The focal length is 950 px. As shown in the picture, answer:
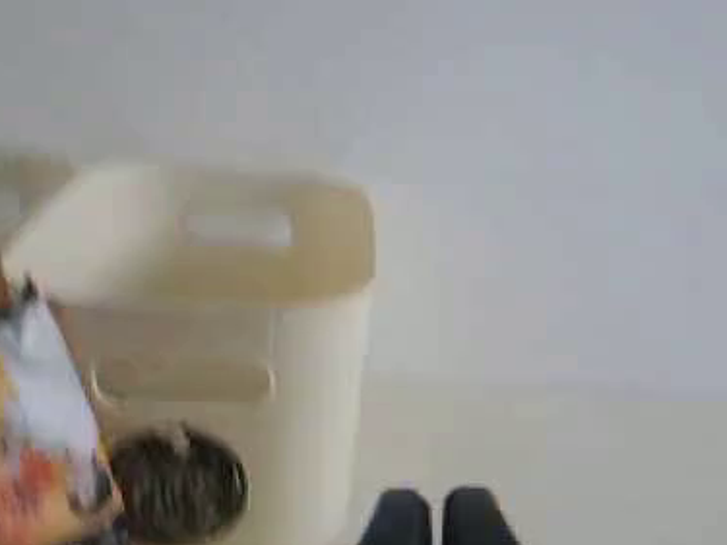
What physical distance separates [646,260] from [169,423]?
1.197ft

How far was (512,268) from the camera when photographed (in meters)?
0.669

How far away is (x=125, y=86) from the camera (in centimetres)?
64.2

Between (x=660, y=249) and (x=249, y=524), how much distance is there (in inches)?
13.78

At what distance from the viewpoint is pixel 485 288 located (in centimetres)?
67.5

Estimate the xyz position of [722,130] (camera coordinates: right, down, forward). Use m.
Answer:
(0.240, -0.095, 0.626)

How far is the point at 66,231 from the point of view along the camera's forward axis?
57.0 cm

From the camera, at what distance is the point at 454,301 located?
26.78 inches

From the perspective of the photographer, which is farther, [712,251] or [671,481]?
[712,251]

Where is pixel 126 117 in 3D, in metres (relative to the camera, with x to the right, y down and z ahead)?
(-0.154, -0.101, 0.649)

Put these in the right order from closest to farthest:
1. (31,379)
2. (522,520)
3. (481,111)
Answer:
1. (31,379)
2. (522,520)
3. (481,111)

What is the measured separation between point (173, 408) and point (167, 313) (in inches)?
1.94

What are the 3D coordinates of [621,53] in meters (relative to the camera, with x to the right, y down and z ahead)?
(0.167, -0.142, 0.611)

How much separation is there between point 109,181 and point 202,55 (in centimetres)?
10.0

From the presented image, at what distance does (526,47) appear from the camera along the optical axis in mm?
614

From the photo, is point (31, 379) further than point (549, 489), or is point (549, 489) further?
point (549, 489)

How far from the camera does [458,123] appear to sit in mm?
636

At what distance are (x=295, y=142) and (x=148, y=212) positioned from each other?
0.107m

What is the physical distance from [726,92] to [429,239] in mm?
220

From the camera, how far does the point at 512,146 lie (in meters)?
0.639

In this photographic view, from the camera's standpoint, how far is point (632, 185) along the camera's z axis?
2.108 ft

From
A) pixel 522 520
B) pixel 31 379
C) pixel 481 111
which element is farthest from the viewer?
pixel 481 111
